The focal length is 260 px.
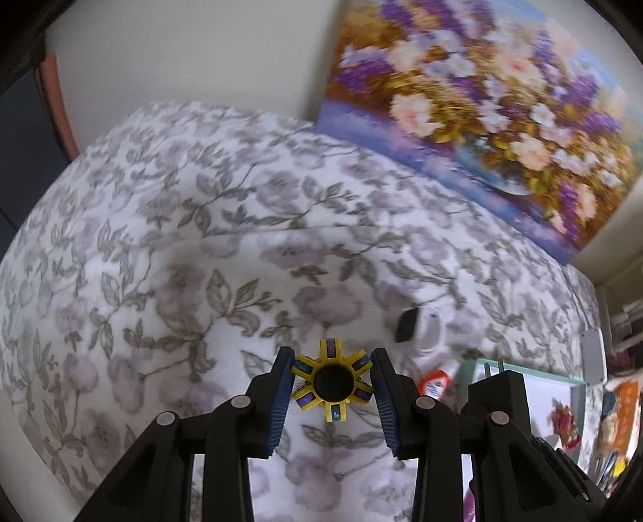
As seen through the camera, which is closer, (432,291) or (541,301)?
(432,291)

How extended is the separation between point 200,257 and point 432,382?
0.897 feet

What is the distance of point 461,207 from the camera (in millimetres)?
374

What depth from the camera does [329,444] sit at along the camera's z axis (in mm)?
185

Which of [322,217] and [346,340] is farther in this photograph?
[322,217]

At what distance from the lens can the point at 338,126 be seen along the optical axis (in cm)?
39.7

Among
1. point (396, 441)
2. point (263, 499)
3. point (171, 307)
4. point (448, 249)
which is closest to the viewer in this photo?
point (396, 441)

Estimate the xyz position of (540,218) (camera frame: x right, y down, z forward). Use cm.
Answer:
(40.2, -9.3, 34.2)

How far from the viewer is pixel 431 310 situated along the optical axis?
0.252 meters

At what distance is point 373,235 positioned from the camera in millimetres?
295

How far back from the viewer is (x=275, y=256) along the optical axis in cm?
27.6

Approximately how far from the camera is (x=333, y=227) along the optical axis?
29.4 centimetres

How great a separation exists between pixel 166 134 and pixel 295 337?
1.460 feet

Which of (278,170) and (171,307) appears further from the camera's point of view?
(278,170)

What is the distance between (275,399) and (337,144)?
0.413 meters

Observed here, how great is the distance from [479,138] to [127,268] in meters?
0.521

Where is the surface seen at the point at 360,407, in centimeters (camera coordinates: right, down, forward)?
(3.6, 13.5, 20.6)

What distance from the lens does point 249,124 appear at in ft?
1.344

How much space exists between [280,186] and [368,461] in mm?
337

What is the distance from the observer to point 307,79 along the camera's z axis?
39.4 cm

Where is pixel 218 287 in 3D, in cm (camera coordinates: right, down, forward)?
(-10.6, 2.6, 24.7)

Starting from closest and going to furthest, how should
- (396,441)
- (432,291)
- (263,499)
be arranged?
1. (396,441)
2. (263,499)
3. (432,291)

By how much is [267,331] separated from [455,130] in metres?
0.391
